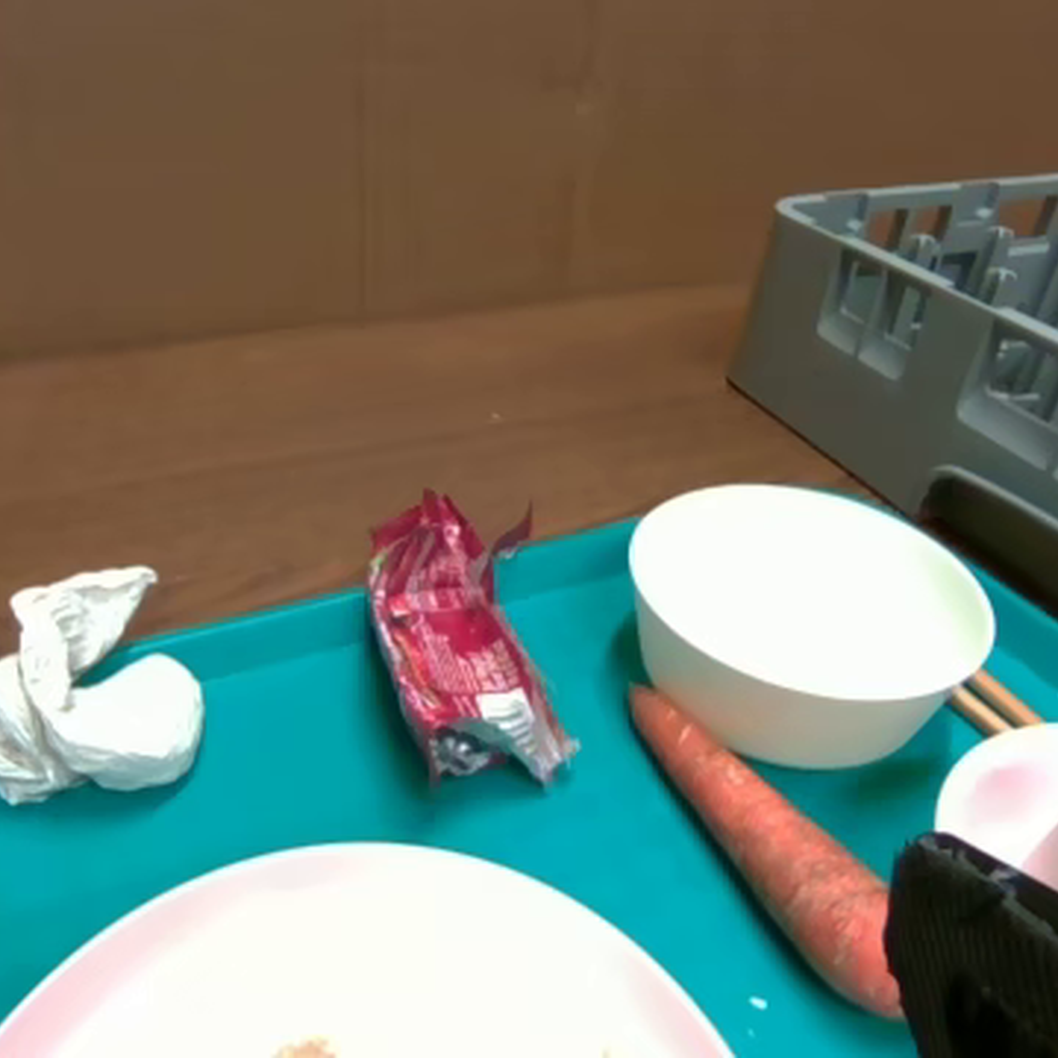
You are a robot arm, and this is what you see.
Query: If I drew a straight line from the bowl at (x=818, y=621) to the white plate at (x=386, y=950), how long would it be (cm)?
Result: about 20.2 cm
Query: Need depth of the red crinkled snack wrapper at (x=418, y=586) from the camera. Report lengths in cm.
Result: about 36.3 cm
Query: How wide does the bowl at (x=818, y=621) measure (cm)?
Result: about 11.4 cm
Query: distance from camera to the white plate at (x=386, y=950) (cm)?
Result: about 25.0 cm
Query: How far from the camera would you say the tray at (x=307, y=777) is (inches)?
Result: about 12.3 in
